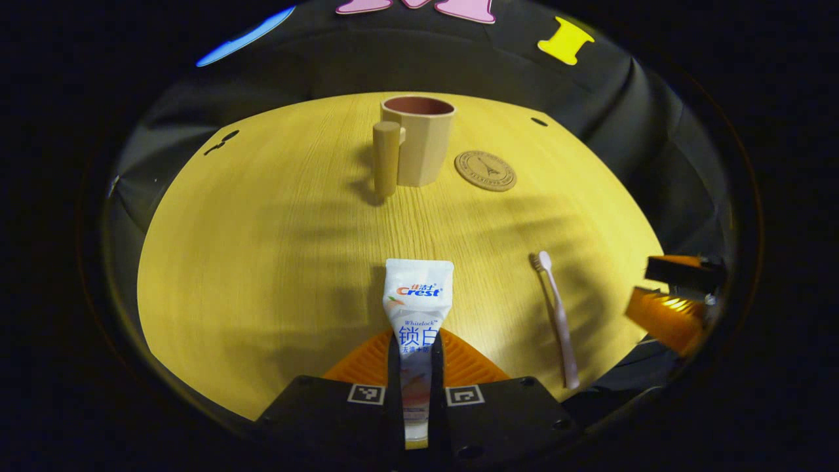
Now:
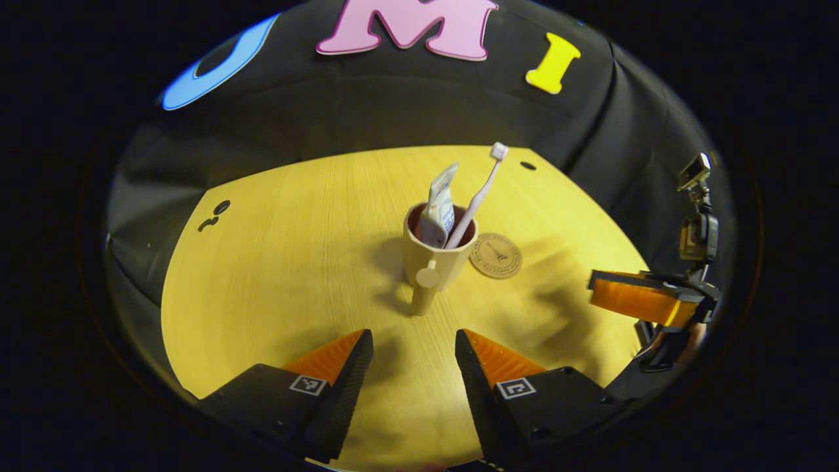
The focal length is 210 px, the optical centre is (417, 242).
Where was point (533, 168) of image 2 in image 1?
[544, 124]
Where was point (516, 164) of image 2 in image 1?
[526, 118]
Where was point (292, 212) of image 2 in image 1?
[292, 133]
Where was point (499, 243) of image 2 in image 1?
[492, 161]
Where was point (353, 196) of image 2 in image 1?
[352, 121]
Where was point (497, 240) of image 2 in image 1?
[490, 158]
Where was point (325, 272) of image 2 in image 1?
[304, 171]
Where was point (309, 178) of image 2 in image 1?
[316, 111]
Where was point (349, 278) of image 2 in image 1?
[324, 175]
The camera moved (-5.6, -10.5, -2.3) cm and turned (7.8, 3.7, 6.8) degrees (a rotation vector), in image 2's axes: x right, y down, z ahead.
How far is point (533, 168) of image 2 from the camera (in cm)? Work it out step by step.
Same point in image 1: (544, 124)
Lens distortion: too large to triangulate
Depth by eye ≈ 52.5 cm
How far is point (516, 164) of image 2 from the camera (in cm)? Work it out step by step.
Same point in image 1: (526, 118)
Lens distortion: too large to triangulate
Depth by eye ≈ 52.5 cm
